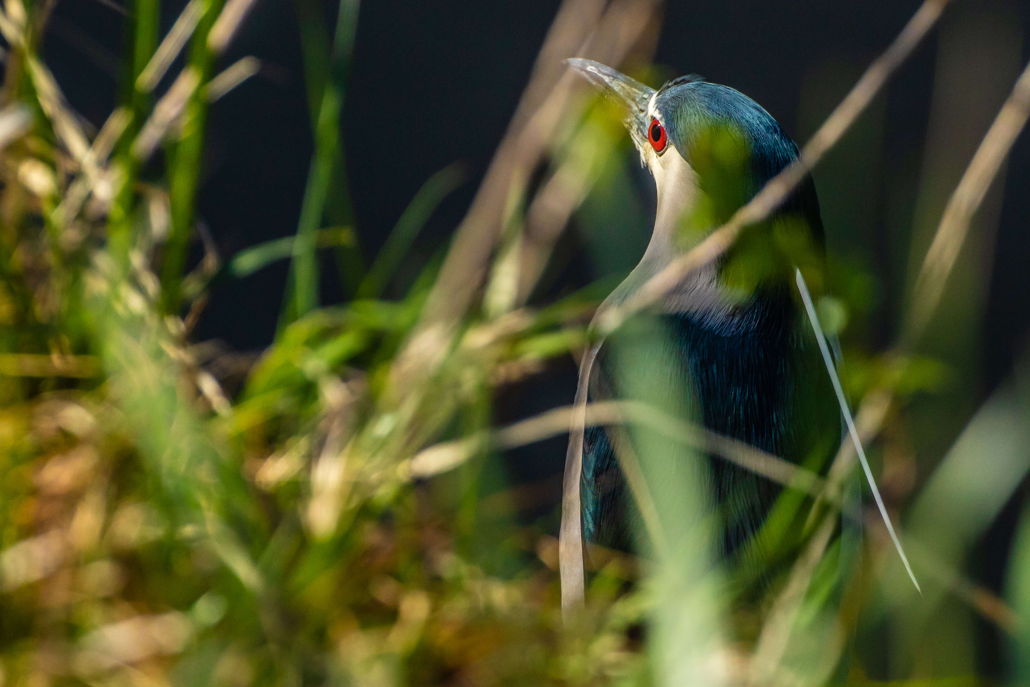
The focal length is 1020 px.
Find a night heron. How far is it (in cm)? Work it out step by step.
Location: (710, 310)
Edges: (722, 553), (726, 88)
Size in the image = sqrt((726 - 722)^2 + (553 - 88)^2) = 465 px
Real size ≈ 20.0 cm
Depth = focal length * real size / size in the image = 1020 * 20.0 / 465 = 43.9 cm
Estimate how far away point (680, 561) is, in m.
0.395
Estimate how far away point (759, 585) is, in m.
0.467
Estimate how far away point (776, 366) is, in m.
0.428
